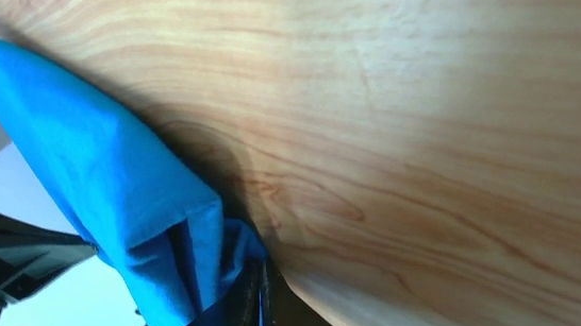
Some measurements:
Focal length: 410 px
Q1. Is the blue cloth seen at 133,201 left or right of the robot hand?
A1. Left

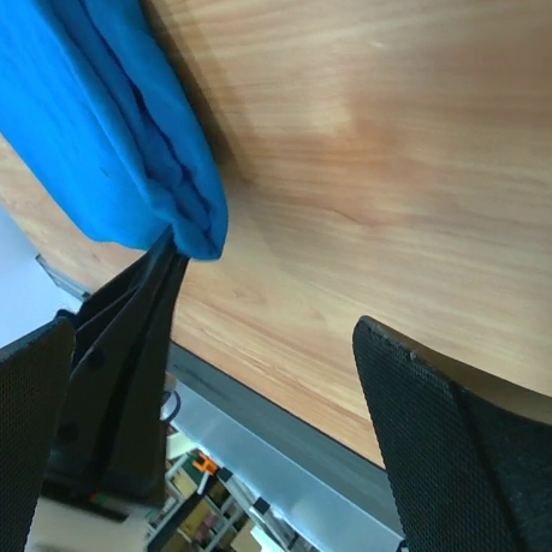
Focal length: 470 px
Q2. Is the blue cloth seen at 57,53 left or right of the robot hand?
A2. Left

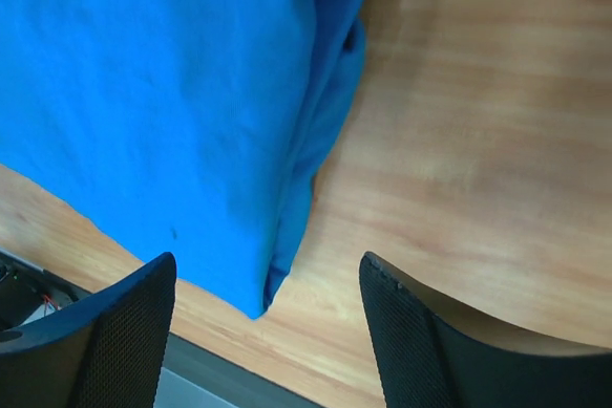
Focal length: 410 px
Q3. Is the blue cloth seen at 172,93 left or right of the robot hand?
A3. Left

